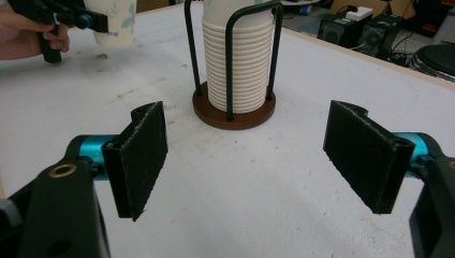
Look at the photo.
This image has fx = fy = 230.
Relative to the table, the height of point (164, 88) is 0.0 in.
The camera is 7.2 in above the table.
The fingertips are 4.0 in off the table.
